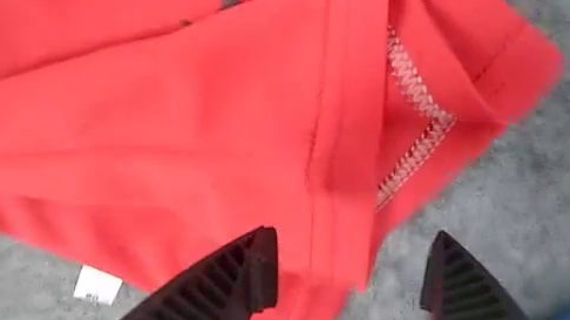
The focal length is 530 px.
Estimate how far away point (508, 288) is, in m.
0.212
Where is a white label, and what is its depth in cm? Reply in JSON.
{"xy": [96, 286], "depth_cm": 21.2}
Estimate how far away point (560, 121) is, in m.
0.192
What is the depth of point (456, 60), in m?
0.175
